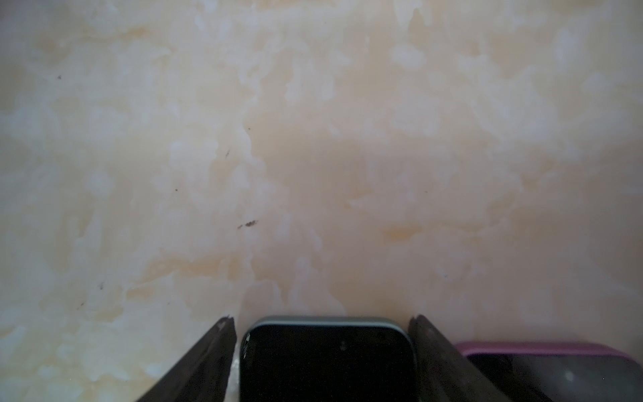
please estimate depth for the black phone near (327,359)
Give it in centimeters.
9.3 centimeters
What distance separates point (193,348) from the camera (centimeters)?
7.5 centimeters
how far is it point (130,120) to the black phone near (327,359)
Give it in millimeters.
153 millimeters
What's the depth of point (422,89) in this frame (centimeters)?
11.4 centimeters
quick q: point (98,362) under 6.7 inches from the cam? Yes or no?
yes
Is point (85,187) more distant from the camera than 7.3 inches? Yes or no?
no
